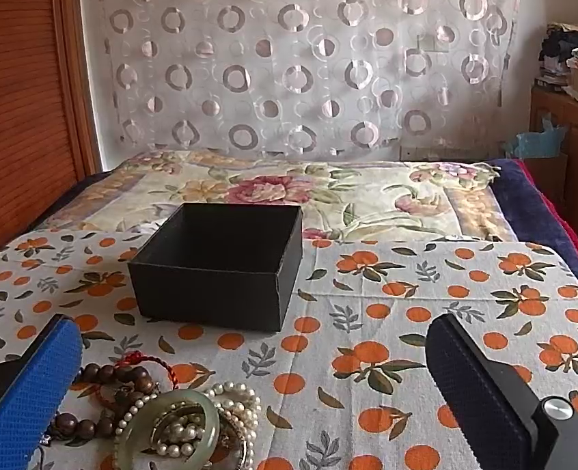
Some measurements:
**Roughly how far is point (476, 141) from point (362, 210) in the actual scene?**
roughly 1.28 m

**From where the camera stands, is point (362, 210) or point (388, 253) closer?**
It looks like point (388, 253) is nearer.

**is point (98, 156) nearer to camera compared to point (393, 57)
(Y/N)**
N

